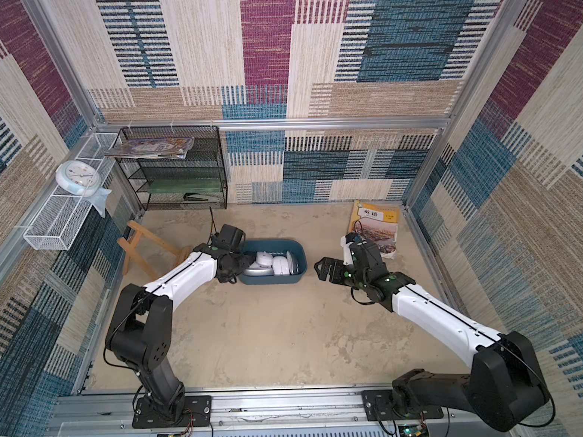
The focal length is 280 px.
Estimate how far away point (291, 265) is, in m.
0.973
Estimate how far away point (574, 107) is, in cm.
59.3
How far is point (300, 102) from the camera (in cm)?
92.0
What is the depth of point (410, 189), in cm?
119.8
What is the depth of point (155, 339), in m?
0.461
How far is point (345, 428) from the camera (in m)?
0.734
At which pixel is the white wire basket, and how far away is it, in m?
(82, 176), 0.767 m
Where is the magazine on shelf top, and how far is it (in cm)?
(151, 145), 91.8 cm
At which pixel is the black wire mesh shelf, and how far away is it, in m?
(197, 181), 1.138 m
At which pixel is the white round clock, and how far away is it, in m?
(79, 177), 0.762 m
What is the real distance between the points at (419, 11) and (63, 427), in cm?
140.6
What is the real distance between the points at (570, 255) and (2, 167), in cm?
124.6
